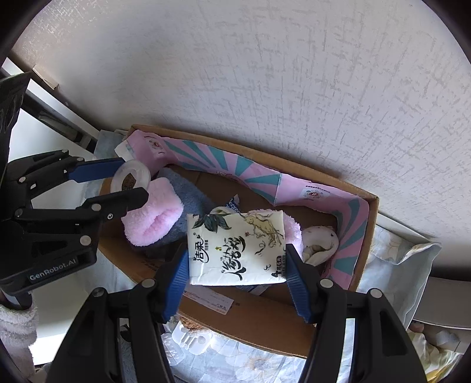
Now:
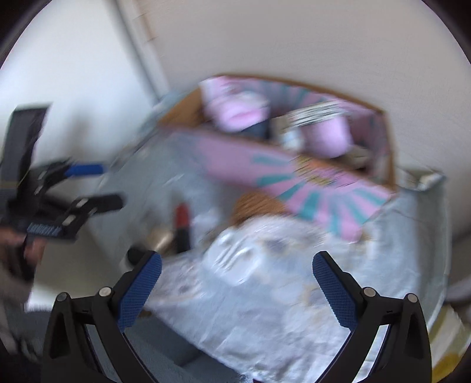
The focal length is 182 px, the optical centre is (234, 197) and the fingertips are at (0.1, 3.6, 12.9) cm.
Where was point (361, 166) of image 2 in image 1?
[319, 260]
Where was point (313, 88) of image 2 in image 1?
[258, 155]
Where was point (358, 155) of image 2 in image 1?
[319, 246]
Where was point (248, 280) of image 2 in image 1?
[206, 352]
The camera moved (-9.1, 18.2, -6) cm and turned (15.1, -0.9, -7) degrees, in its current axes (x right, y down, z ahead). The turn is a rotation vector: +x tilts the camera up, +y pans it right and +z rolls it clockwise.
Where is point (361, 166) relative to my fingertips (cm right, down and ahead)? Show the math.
Same point in image 1: (319, 260)
Lens distortion: too large to triangulate
Estimated depth: about 21.0 cm
Right of the camera: about 18.1 cm
Down from the camera: about -4.5 cm
From the fingertips = (right, down, depth) - fingertips = (18.1, -4.5, 21.0) - (0.1, 3.6, 12.9) = (18.0, -8.1, 8.1) cm
Between the fingers? no
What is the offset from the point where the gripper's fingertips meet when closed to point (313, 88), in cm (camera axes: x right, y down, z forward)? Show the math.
Same point in image 1: (258, 155)
Lens distortion: too large to triangulate
Estimated depth: about 21.8 cm
Right of the camera: about 11.8 cm
Down from the camera: about -16.5 cm
From the fingertips = (right, down, depth) - fingertips = (11.8, -16.5, 21.8) - (0.1, 3.6, 12.9) = (11.7, -20.1, 8.9) cm
Between the fingers? no
